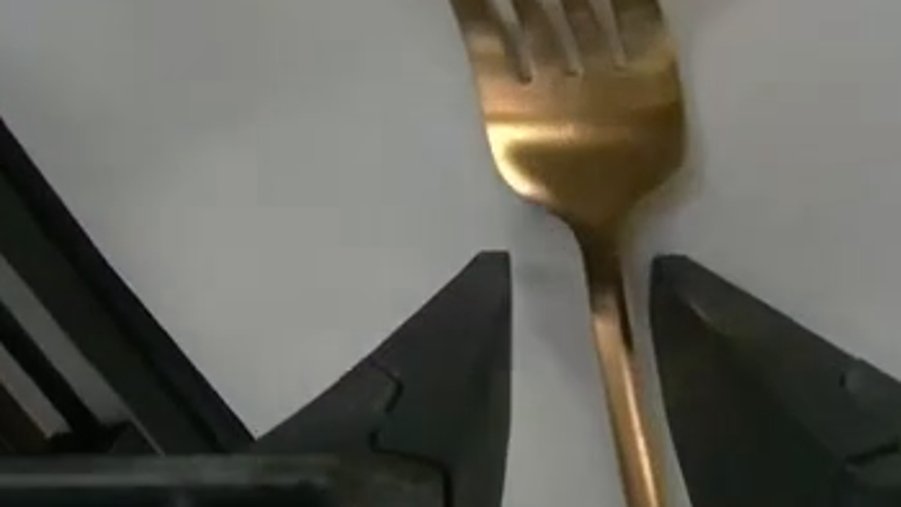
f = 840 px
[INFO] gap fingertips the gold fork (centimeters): 2.9
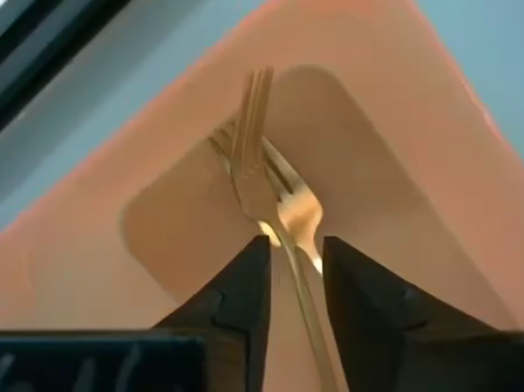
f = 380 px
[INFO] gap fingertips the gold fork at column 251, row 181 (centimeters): 4.0
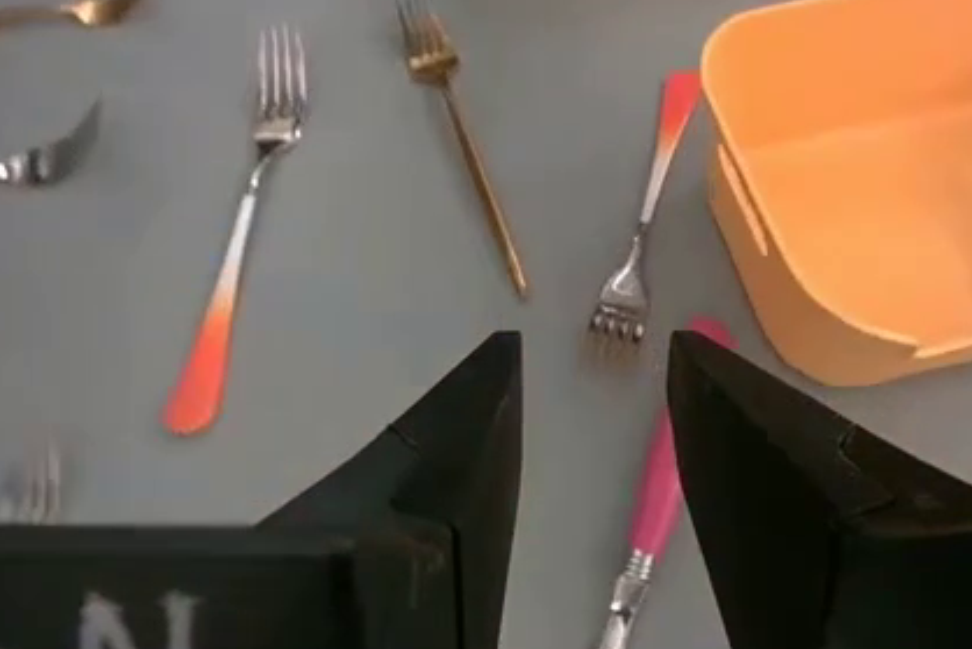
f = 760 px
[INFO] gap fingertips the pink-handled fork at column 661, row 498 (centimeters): 17.6
